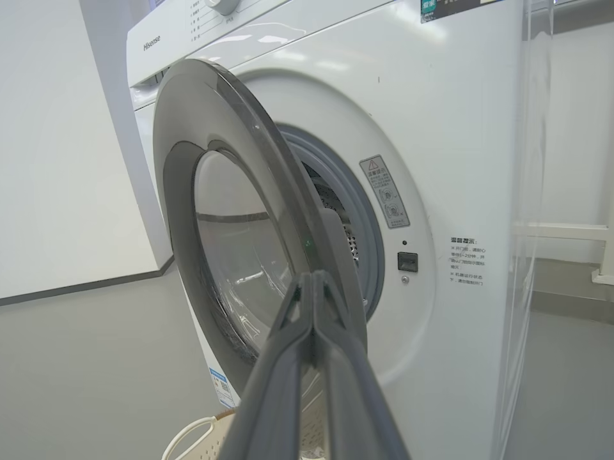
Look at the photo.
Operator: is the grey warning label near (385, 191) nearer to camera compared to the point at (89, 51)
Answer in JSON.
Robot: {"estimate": true}
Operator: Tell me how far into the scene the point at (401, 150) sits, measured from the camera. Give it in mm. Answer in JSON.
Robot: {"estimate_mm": 285}
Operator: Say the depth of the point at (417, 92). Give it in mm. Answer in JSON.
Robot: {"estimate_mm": 260}
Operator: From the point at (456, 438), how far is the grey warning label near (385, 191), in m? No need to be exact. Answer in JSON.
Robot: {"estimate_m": 0.29}
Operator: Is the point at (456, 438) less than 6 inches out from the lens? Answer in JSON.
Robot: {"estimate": false}
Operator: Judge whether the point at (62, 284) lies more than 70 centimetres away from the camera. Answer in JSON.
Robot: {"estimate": true}
